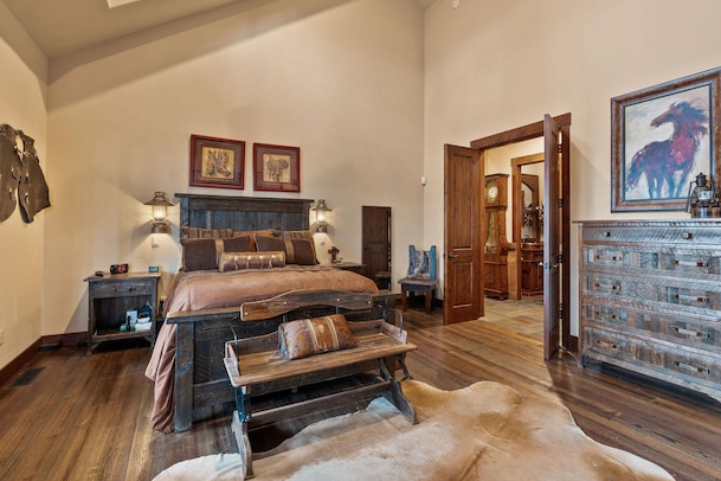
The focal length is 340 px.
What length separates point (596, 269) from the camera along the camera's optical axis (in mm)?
3088

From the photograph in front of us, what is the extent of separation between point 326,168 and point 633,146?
147 inches

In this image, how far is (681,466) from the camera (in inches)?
72.4

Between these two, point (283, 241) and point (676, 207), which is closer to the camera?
point (676, 207)

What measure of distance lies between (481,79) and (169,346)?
16.4 ft

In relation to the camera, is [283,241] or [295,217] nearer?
[283,241]

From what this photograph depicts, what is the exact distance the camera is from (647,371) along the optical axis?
271 cm

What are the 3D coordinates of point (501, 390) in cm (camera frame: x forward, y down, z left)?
(270, 117, -110)

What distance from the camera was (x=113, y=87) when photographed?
403 cm

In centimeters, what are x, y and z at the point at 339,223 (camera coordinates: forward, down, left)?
(534, -27, 33)

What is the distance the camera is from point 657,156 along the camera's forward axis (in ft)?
9.90

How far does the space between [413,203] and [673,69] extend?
143 inches

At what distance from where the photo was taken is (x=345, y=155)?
5.41 metres

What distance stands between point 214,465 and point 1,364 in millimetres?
2383

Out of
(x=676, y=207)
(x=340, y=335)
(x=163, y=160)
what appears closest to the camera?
(x=340, y=335)

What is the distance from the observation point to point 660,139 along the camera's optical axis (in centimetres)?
301

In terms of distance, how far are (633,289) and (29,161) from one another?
18.1 ft

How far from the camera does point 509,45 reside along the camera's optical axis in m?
4.49

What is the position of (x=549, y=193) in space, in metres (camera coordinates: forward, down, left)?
(3.37, -0.46, -1.87)

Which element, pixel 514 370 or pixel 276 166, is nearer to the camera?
pixel 514 370

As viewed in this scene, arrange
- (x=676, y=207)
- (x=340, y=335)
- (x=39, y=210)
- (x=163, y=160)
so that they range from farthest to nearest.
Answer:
(x=163, y=160) > (x=39, y=210) > (x=676, y=207) > (x=340, y=335)

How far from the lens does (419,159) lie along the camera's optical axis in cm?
607

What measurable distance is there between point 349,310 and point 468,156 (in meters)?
3.20
